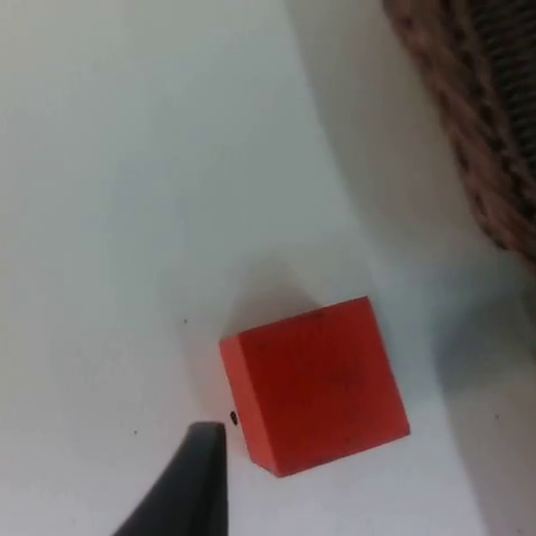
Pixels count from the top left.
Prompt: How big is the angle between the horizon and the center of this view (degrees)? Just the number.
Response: 73

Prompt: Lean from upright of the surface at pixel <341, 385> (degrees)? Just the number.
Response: 88

